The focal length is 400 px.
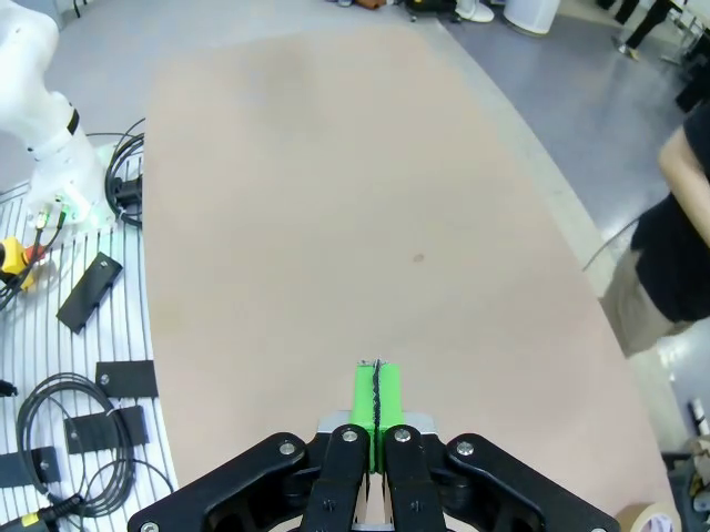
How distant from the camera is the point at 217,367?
438mm

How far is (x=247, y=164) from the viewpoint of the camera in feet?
1.889

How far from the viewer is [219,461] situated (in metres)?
0.391

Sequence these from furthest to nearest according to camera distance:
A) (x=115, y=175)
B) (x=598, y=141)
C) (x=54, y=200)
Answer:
(x=598, y=141) → (x=115, y=175) → (x=54, y=200)

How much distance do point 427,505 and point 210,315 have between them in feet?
1.426

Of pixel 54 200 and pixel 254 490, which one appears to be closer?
pixel 254 490

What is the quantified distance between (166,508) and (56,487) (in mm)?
649

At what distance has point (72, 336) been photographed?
57.8 cm

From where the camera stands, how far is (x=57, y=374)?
52.0cm

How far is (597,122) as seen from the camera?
2127mm

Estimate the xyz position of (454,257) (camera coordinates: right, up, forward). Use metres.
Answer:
(0.132, 0.025, 0.527)

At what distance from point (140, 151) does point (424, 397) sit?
2.400 feet

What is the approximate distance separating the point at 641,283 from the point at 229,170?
0.814 meters

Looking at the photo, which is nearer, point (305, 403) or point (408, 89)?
point (305, 403)

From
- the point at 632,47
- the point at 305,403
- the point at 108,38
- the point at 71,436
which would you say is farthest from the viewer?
the point at 632,47

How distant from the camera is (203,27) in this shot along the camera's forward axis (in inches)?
89.08

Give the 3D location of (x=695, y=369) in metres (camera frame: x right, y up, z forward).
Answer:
(1.656, -0.454, 1.418)

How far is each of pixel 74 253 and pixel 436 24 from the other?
2707mm

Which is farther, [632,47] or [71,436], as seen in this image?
[632,47]

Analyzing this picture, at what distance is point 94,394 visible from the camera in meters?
0.513

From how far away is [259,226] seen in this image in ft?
1.723

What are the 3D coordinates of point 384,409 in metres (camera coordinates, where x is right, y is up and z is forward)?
(0.009, -0.040, 0.117)

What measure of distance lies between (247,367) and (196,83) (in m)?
0.551
